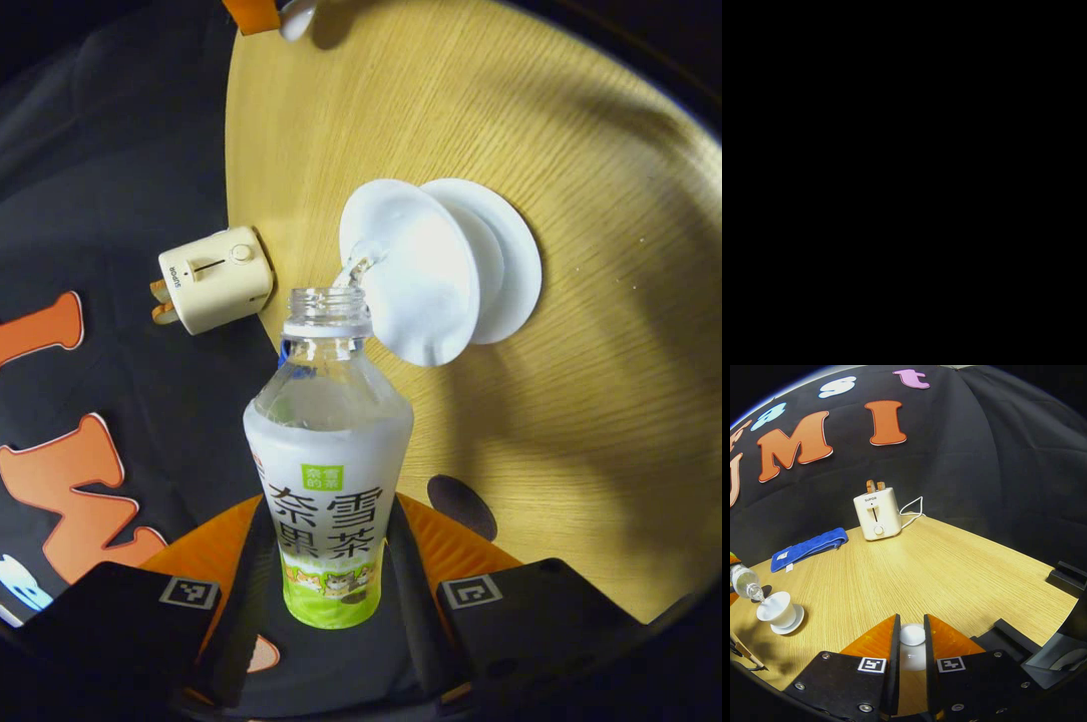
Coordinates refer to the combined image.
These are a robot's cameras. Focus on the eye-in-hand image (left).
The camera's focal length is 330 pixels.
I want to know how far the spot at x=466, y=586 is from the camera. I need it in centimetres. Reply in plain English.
The spot at x=466, y=586 appears at a camera distance of 6.4 cm.
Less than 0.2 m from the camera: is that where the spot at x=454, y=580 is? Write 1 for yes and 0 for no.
1
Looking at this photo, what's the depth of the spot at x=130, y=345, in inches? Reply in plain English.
The estimated depth of the spot at x=130, y=345 from the camera is 22.0 in.
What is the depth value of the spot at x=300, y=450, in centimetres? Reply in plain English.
The estimated depth of the spot at x=300, y=450 from the camera is 8.7 cm.
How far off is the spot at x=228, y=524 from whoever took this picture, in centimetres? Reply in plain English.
In this image, the depth of the spot at x=228, y=524 is roughly 10.7 cm.
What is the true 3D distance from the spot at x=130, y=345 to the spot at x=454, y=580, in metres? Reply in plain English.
A string stretched from the spot at x=130, y=345 to the spot at x=454, y=580 would measure 0.721 m.
